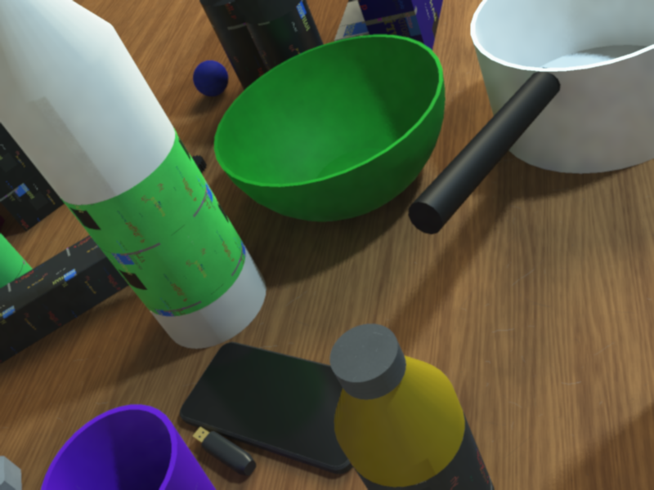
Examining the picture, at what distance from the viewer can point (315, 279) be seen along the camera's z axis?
1.901 feet

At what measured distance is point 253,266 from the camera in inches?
22.64

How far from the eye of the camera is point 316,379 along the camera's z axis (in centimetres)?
49.9

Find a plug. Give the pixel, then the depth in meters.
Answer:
(226, 452), 0.477 meters

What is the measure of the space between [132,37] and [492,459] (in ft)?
2.769

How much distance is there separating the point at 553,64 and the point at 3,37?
1.507 ft

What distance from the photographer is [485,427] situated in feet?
1.446

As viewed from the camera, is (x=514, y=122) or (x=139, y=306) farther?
(x=139, y=306)

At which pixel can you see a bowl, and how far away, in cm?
(335, 127), 68.5 cm

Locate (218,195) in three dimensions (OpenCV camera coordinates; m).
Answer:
(-0.103, -0.047, 0.705)

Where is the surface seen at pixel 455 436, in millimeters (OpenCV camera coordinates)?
(57, 85, 330)

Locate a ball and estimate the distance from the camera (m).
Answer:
(210, 78), 0.817 m

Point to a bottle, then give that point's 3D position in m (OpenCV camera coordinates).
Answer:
(401, 418), at (0.032, 0.074, 0.315)

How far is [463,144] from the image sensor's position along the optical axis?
632mm

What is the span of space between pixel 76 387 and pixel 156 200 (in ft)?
0.653

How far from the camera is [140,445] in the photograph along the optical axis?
1.342 feet

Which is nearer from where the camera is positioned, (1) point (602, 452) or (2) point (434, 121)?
(1) point (602, 452)

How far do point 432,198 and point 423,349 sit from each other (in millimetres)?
130

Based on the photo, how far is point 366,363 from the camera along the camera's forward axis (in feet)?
1.006

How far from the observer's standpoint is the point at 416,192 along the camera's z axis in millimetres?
610

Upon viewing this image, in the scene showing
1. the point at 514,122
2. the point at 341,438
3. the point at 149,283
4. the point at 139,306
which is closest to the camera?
the point at 341,438
